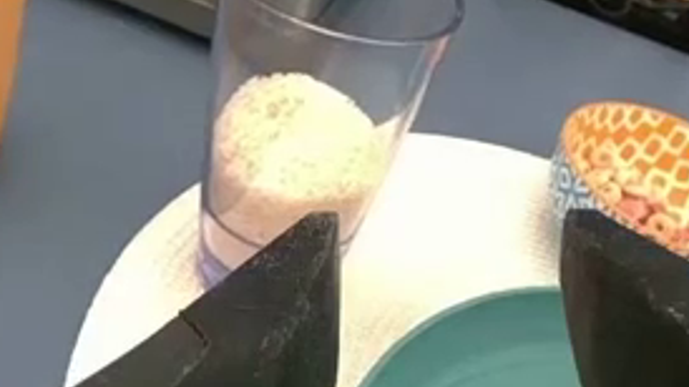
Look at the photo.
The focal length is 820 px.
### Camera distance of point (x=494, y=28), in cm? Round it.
Roughly 62 centimetres.

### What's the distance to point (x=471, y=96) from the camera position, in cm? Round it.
Roughly 53 centimetres.

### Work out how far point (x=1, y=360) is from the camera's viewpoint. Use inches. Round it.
Its depth is about 12 inches.

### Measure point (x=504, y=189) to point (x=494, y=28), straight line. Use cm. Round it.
Best guess: 20 centimetres.

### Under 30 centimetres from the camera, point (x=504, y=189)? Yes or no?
no

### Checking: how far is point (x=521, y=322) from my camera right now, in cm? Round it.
It's 35 centimetres away.

